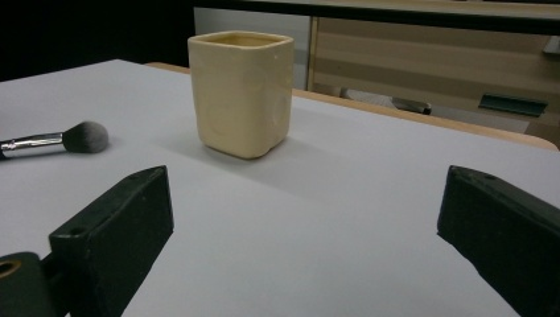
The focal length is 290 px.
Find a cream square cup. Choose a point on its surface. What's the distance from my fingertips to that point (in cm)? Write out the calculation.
Where the fingertips would meet: at (302, 174), depth ≈ 11.2 cm
Cream square cup: at (239, 60), depth ≈ 23.2 cm
Ahead = object depth - fingertip depth = 23.2 - 11.2 = 12.0 cm
Right of the fingertips ≈ -4.1 cm
Down from the fingertips ≈ -8.6 cm
Total distance = √(ahead² + right² + down²) = √(12.0² + (-4.1)² + (-8.6)²) = 15.3 cm
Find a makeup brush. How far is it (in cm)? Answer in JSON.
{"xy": [85, 139], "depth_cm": 28.3}
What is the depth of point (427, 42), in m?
1.223
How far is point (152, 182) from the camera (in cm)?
8.1
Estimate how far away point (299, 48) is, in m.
1.481
